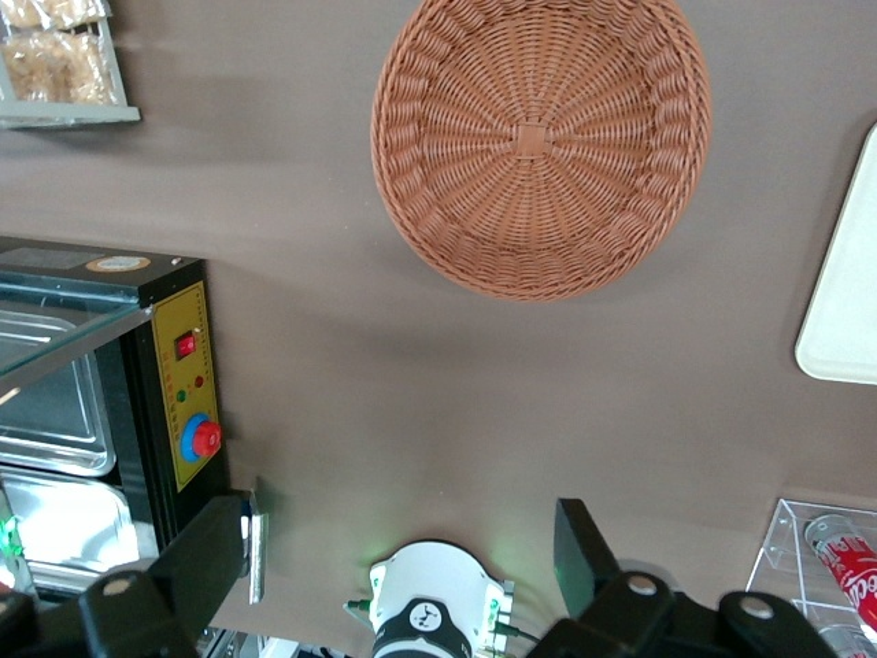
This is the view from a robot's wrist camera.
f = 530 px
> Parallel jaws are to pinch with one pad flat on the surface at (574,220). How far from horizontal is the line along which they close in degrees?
Around 90°
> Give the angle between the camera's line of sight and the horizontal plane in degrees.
Around 66°
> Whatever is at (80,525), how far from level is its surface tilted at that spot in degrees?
Around 2°
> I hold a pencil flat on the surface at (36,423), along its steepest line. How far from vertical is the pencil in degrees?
Around 88°
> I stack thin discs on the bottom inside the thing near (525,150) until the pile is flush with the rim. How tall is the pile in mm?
Around 42 millimeters
